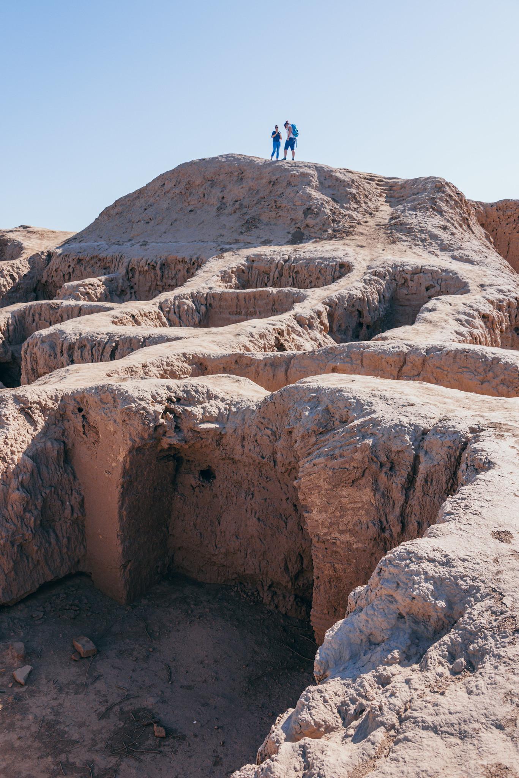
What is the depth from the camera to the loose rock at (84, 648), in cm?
478.1
